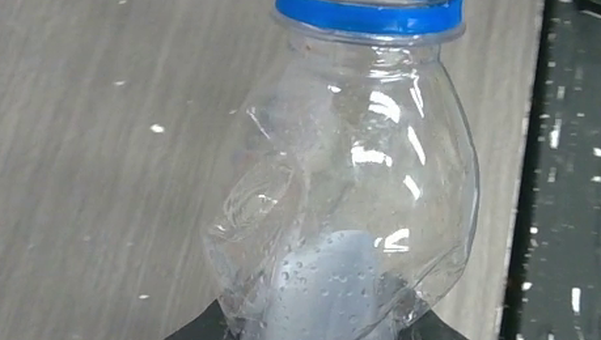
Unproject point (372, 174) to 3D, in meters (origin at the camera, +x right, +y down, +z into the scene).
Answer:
(0.011, 0.001, 0.088)

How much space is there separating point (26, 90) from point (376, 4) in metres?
0.237

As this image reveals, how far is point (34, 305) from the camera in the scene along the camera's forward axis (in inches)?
9.66

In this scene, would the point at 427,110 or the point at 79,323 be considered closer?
the point at 427,110

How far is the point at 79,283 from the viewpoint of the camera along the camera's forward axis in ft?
0.824

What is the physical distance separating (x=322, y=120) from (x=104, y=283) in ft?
0.648

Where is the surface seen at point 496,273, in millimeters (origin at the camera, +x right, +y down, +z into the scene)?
(103, 54, 287)

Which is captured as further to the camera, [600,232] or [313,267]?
[600,232]

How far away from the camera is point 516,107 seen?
32.0 centimetres

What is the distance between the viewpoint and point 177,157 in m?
0.277

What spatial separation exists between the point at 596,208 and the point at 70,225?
27.4 cm

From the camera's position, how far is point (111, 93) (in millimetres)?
281

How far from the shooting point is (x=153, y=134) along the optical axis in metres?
0.278

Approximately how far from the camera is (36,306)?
0.805ft

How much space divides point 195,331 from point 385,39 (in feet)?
0.195

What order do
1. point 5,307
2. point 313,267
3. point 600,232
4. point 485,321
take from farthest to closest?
1. point 600,232
2. point 485,321
3. point 5,307
4. point 313,267

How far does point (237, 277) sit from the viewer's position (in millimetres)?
95

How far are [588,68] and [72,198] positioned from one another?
0.296 meters

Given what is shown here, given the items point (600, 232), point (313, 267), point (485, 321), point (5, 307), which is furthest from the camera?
point (600, 232)

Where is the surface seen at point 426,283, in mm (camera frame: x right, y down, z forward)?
(21, 19, 94)

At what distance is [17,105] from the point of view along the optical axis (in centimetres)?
27.1

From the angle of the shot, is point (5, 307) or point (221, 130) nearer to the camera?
point (5, 307)

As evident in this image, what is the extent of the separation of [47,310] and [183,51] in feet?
0.458
